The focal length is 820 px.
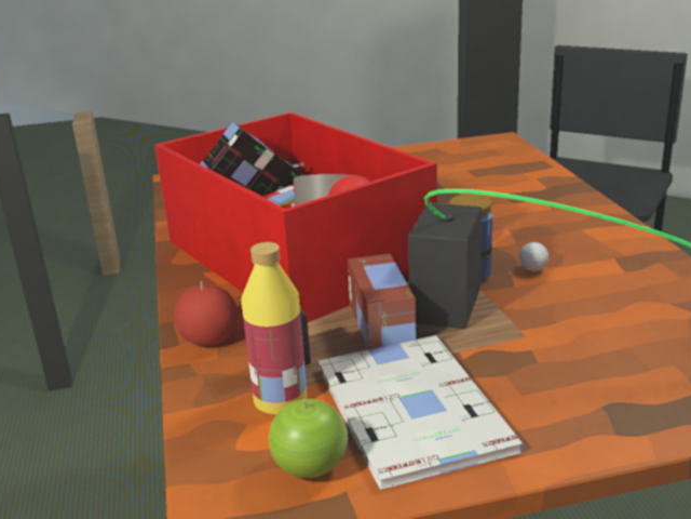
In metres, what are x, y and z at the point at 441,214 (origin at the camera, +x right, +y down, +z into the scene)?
(0.125, -0.059, 1.073)

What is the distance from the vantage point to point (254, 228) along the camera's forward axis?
1.116 m

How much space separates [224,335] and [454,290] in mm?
303

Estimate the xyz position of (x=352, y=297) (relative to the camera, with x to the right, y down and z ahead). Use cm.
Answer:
(1.0, 5.3, 112.8)

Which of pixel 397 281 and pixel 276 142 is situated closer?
pixel 397 281

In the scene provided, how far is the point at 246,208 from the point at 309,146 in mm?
336

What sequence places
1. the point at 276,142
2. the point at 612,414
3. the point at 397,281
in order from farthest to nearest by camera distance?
the point at 276,142 > the point at 397,281 > the point at 612,414

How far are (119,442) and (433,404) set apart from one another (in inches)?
63.70

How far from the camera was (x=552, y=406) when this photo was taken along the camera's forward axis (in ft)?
3.036

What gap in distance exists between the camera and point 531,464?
83.9 cm

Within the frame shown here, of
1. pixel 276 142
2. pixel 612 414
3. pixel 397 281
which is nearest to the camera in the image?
pixel 612 414

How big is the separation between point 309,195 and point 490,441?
0.513 m

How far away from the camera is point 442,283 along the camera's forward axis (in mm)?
1064

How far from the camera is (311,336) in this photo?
3.568ft

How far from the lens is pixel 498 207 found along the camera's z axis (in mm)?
1452

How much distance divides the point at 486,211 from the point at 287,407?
1.518ft

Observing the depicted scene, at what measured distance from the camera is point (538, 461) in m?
0.843

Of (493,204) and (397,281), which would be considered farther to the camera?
(493,204)

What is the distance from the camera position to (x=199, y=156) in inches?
53.50

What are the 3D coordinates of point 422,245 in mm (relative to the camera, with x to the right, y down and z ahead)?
(99, -17, 1049)

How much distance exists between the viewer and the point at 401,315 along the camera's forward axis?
1.026 meters

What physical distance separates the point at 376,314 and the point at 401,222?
19.4cm

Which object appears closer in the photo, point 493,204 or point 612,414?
point 612,414
